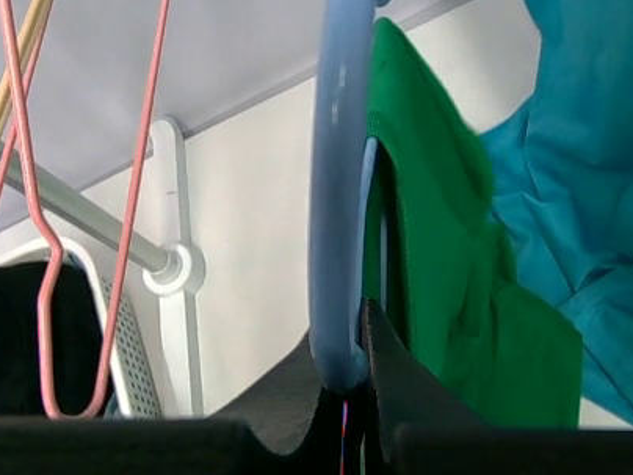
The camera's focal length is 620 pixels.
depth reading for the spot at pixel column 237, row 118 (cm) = 69.6
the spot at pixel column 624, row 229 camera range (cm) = 45.3
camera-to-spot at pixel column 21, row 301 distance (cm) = 55.2
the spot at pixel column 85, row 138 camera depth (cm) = 69.6
